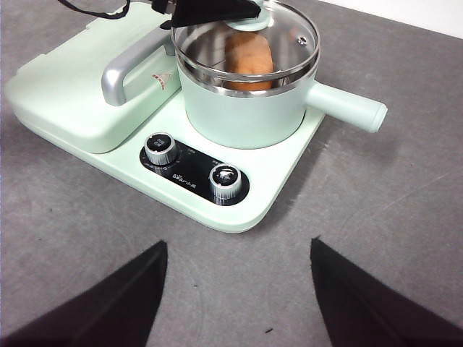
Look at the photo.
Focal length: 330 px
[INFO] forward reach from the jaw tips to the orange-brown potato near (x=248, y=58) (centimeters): 27
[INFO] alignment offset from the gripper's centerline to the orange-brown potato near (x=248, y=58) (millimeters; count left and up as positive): [-12, 60]
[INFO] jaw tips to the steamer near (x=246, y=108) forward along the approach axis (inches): 9
